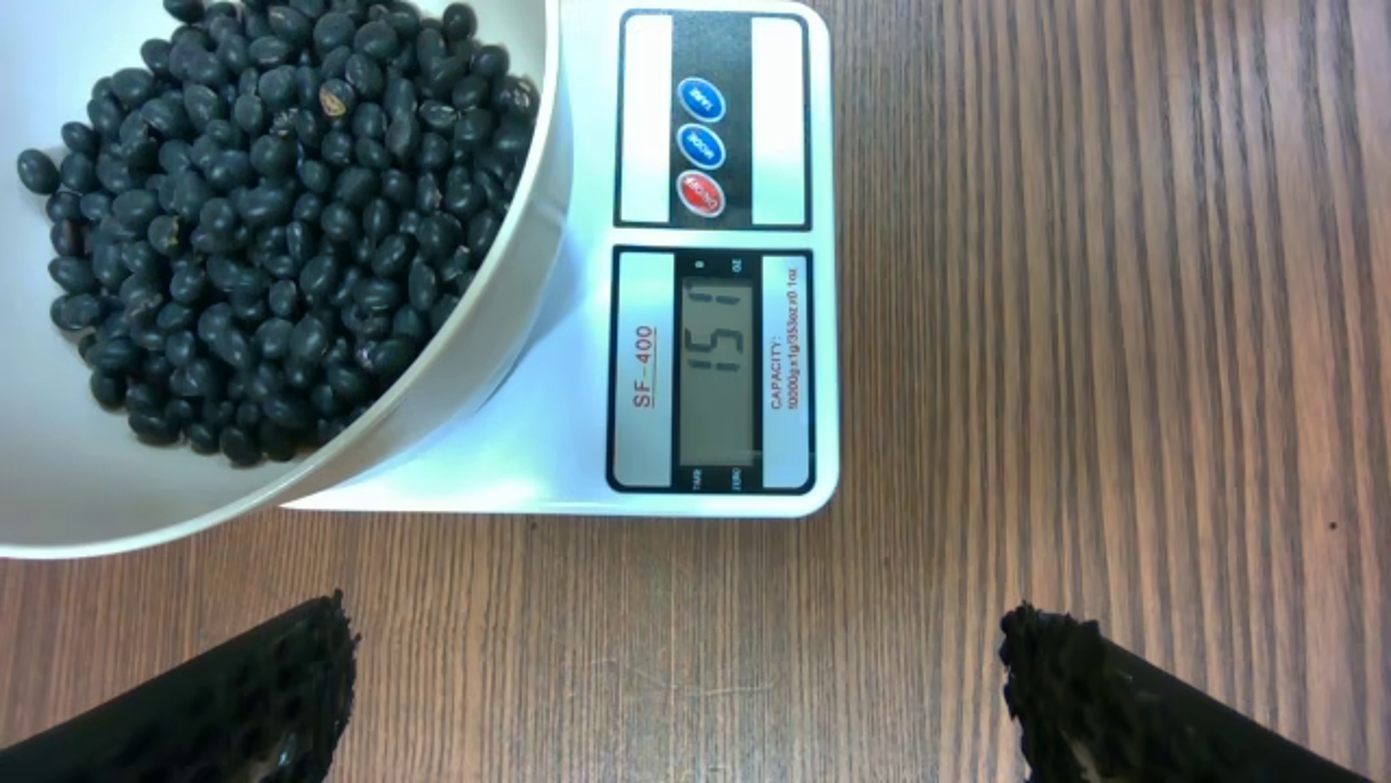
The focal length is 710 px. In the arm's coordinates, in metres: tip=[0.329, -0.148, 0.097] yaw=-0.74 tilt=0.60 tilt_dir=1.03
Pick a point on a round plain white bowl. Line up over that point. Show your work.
Round plain white bowl: at (103, 496)
Where the gripper would land: (744, 562)
Gap right in the image: about -0.127 m
Gap up in the image: about 0.017 m
Image right, in the arm's axes = (cos(yaw), sin(yaw)) = (cos(-0.74), sin(-0.74)) = (0.738, -0.674)
Image up, in the arm's axes = (-sin(yaw), cos(yaw)) = (0.674, 0.738)
Move = gap right * image right + gap up * image up = -0.127 * (0.738, -0.674) + 0.017 * (0.674, 0.738) = (-0.082, 0.098) m
Target = tip + move = (0.329, -0.148) + (-0.082, 0.098) = (0.247, -0.050) m
Length of the move = sqrt((-0.082)^2 + 0.098^2) = 0.128 m
Lined up to begin with (within 0.02 m)? 0.128 >= 0.02, so no
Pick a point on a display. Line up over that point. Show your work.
Display: at (718, 296)
Where the gripper would land: (744, 562)
Gap right in the image: about -0.006 m
Gap up in the image: about 0.073 m
Image right, in the arm's axes = (cos(yaw), sin(yaw)) = (cos(-0.74), sin(-0.74)) = (0.738, -0.674)
Image up, in the arm's axes = (-sin(yaw), cos(yaw)) = (0.674, 0.738)
Move = gap right * image right + gap up * image up = -0.006 * (0.738, -0.674) + 0.073 * (0.674, 0.738) = (0.045, 0.058) m
Target = tip + move = (0.329, -0.148) + (0.045, 0.058) = (0.374, -0.090) m
Length of the move = sqrt(0.045^2 + 0.058^2) = 0.073 m
Lined up to begin with (within 0.02 m)? 0.073 >= 0.02, so no
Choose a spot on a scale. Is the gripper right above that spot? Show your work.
Scale: at (659, 414)
Where the gripper would land: (744, 562)
Gap right in the image: about -0.022 m
Gap up in the image: about 0.040 m
Image right, in the arm's axes = (cos(yaw), sin(yaw)) = (cos(-0.74), sin(-0.74)) = (0.738, -0.674)
Image up, in the arm's axes = (-sin(yaw), cos(yaw)) = (0.674, 0.738)
Move = gap right * image right + gap up * image up = -0.022 * (0.738, -0.674) + 0.040 * (0.674, 0.738) = (0.011, 0.044) m
Target = tip + move = (0.329, -0.148) + (0.011, 0.044) = (0.340, -0.104) m
Length of the move = sqrt(0.011^2 + 0.044^2) = 0.045 m
Lined up (within 0.02 m)? 0.045 >= 0.02, so no
